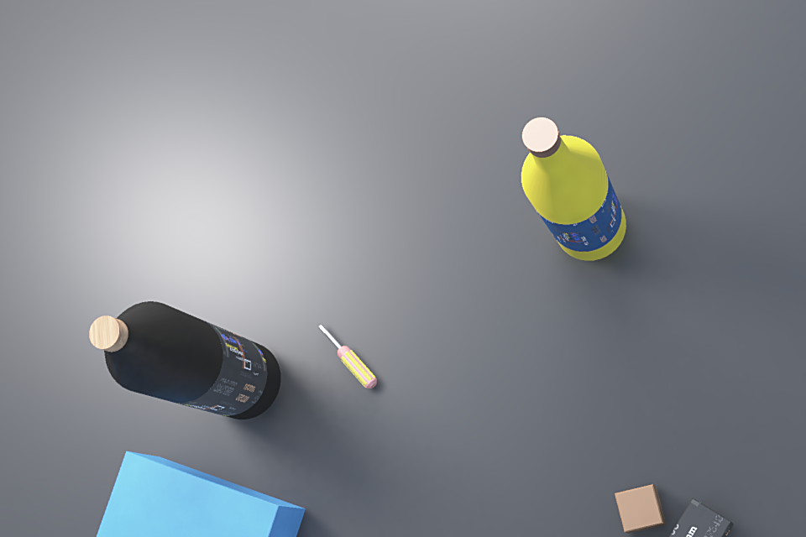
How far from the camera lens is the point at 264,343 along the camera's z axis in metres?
1.39

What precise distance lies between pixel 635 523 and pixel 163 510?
48.6cm

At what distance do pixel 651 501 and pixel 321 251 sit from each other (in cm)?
45.9

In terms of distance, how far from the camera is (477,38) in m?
1.40

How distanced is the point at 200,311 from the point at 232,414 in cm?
14.7

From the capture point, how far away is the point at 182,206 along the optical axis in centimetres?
146.1

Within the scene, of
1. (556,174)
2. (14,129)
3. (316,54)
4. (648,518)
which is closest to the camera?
(556,174)

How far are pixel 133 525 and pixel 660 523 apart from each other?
0.54m

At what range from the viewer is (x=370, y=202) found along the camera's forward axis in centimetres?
139.4

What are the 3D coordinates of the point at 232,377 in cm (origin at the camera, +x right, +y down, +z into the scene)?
(-17.4, 11.0, 125.7)

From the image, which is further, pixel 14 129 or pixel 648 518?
pixel 14 129

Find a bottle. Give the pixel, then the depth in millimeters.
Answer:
(572, 191), 1111 millimeters

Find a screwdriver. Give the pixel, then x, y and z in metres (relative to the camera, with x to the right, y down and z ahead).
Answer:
[352,362], at (-0.055, 0.102, 1.342)

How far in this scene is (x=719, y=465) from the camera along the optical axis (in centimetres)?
122.5

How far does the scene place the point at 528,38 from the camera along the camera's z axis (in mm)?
1385

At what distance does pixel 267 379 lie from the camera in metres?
1.34

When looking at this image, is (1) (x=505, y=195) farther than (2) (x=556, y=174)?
Yes

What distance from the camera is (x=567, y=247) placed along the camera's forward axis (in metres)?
1.27

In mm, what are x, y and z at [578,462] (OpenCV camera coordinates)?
(179, 199, 1265)
